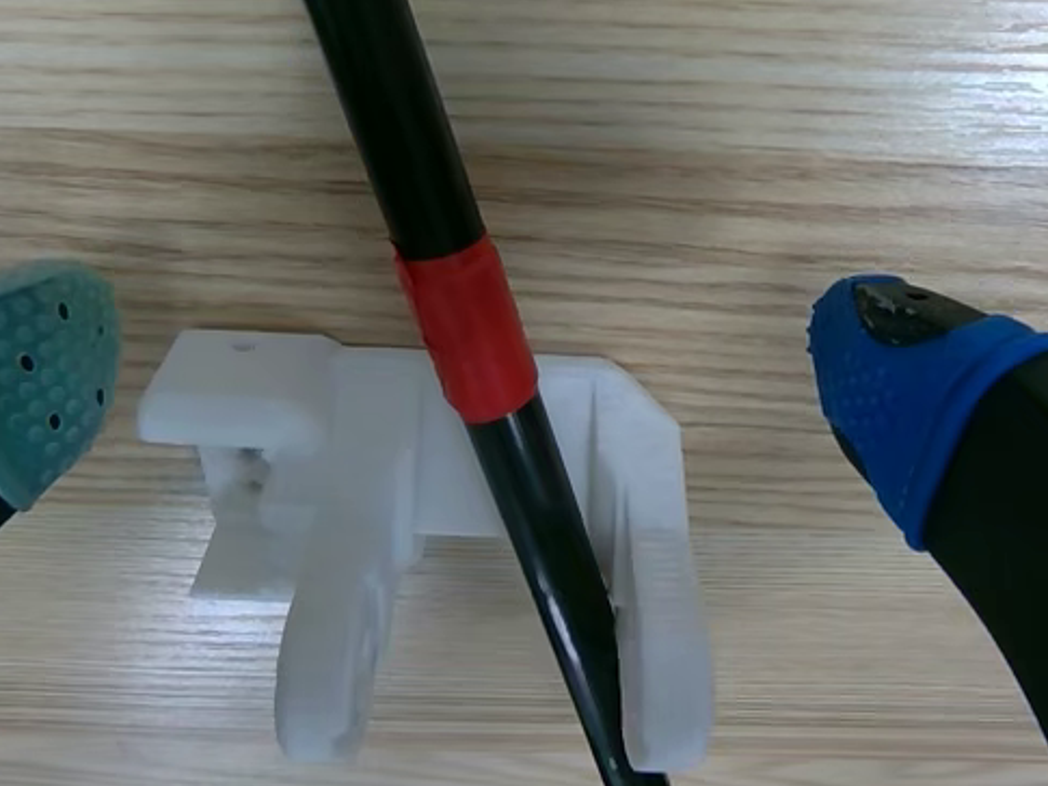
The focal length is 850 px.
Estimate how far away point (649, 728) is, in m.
0.114
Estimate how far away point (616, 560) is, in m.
0.133
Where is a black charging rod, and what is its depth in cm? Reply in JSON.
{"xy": [361, 63], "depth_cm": 10.1}
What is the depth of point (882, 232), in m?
0.143
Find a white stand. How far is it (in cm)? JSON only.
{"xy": [325, 506], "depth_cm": 13.4}
